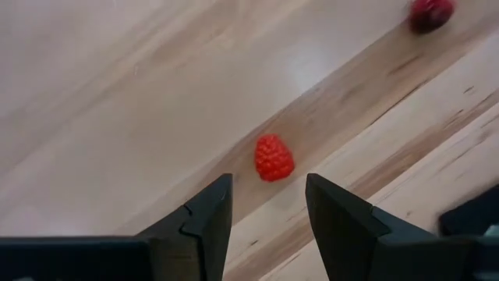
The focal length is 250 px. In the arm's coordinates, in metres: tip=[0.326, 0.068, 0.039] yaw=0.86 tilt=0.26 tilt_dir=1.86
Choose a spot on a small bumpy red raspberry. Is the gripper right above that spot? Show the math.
Small bumpy red raspberry: at (274, 163)
Going straight down, the gripper lands at: (259, 167)
Offset right in the picture ≈ 0.009 m
Offset up in the picture ≈ 0.002 m
Picture right, in the arm's axes = (cos(yaw), sin(yaw)) = (cos(0.86), sin(0.86)) = (0.652, 0.758)
Picture up, in the arm's axes = (-sin(yaw), cos(yaw)) = (-0.758, 0.652)
Move = offset right × picture right + offset up × picture up = 0.009 × (0.652, 0.758) + 0.002 × (-0.758, 0.652) = (0.004, 0.008) m
Target = tip + move = (0.326, 0.068) + (0.004, 0.008) = (0.330, 0.076) m
Length of the move = √(0.004² + 0.008²) = 0.009 m
Lined up (within 0.02 m)? 0.009 < 0.02, so yes
